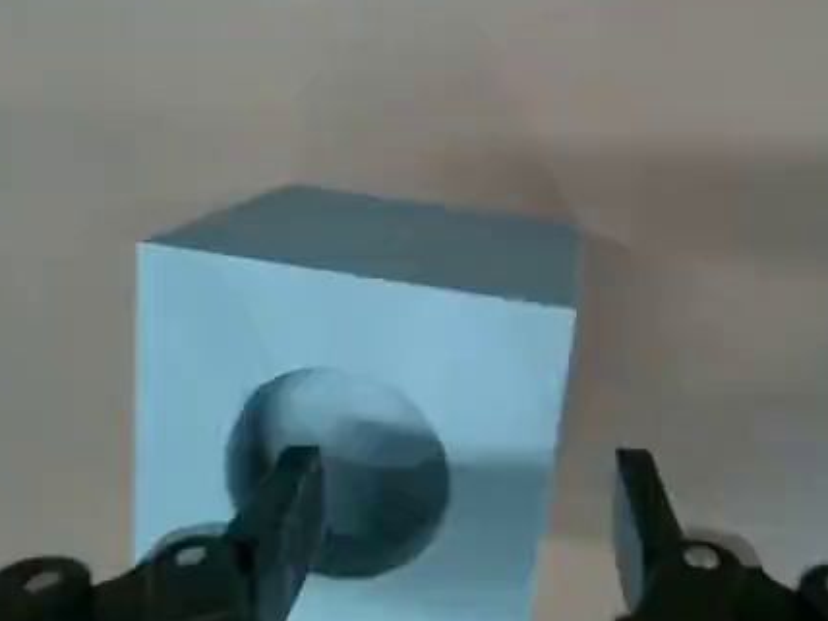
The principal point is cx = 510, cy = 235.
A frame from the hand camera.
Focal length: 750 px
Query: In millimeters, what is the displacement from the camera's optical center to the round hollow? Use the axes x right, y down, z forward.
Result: (-28, 49, 167)
